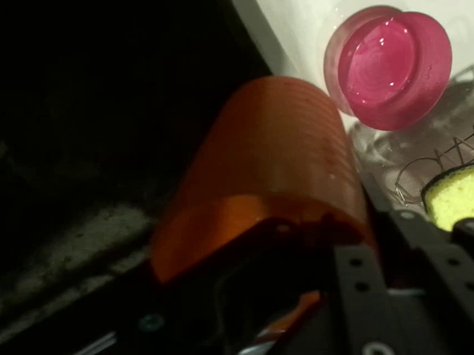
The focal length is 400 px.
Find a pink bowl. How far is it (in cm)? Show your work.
Pixel: (389, 49)
Edge pixels: (325, 56), (448, 80)
Span in pixels = √((448 - 325)² + (80 - 56)²) = 125 px
True span ≈ 13.2 cm
Distance from the camera = focal length · true span / span in pixels = 400 · 13.2 / 125 = 42.2 cm
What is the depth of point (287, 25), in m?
0.389
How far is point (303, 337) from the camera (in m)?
0.083
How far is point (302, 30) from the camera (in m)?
0.397
